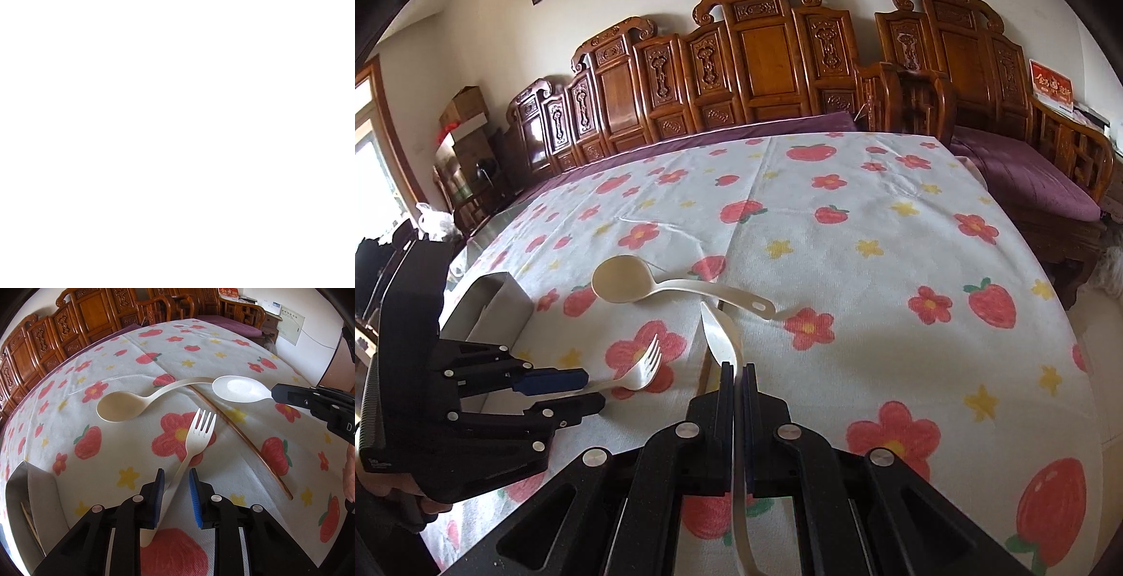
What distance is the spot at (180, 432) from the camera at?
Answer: About 152 mm
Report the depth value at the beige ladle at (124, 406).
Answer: About 155 mm
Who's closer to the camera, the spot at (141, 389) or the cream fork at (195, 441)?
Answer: The cream fork at (195, 441)
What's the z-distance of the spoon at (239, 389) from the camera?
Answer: About 133 mm
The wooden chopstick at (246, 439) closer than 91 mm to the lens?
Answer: No
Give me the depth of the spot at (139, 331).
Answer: About 348 mm
